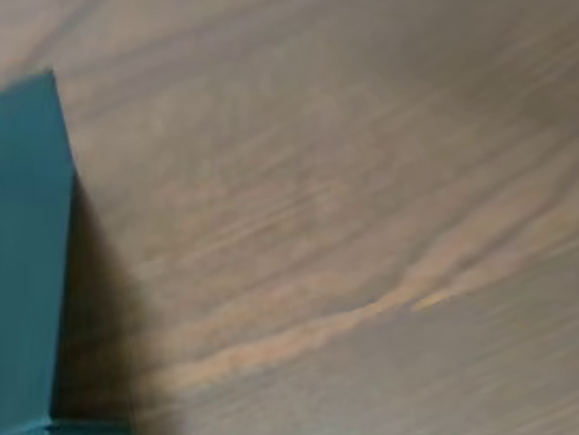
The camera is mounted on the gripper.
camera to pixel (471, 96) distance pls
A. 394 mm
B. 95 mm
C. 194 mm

A. 394 mm

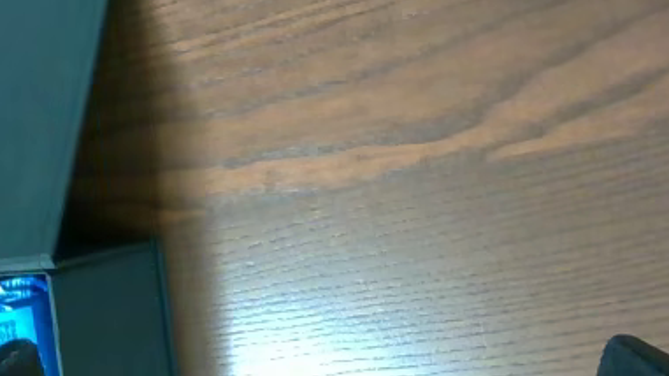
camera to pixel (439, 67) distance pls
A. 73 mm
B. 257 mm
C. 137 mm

B. 257 mm

